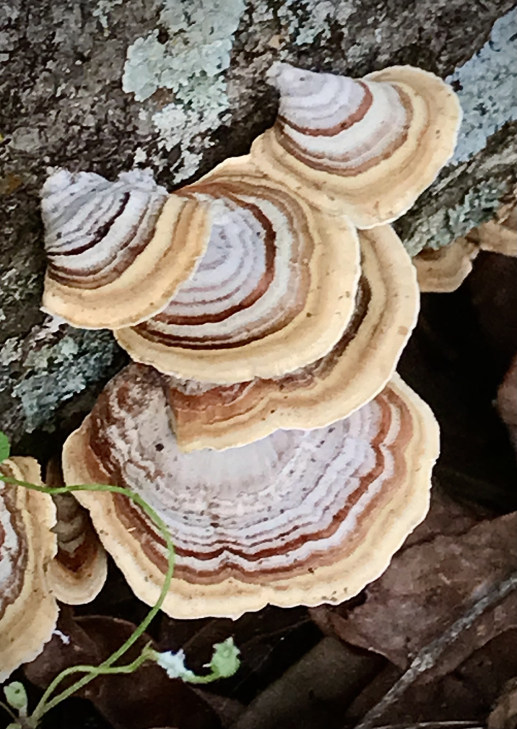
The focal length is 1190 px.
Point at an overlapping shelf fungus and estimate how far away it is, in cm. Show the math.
Location: (261, 347)
Edges: (208, 614), (308, 72)
Size in pixels = sqrt((308 - 208)**2 + (614 - 72)**2) = 551 px
Actual size ~ 8.7 cm
Depth = focal length * actual size / size in pixels = 1190 * 8.7 / 551 = 18.8 cm
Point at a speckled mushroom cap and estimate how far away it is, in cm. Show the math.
Location: (255, 502)
Edges: (78, 495), (427, 502)
Size in pixels = sqrt((427 - 78)**2 + (502 - 495)**2) = 349 px
Actual size ~ 6.0 cm
Depth = focal length * actual size / size in pixels = 1190 * 6.0 / 349 = 20.5 cm
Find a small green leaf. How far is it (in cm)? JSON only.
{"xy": [225, 658], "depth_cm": 22.0}
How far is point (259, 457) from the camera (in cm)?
20.3
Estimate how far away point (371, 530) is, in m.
0.208
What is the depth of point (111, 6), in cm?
16.8
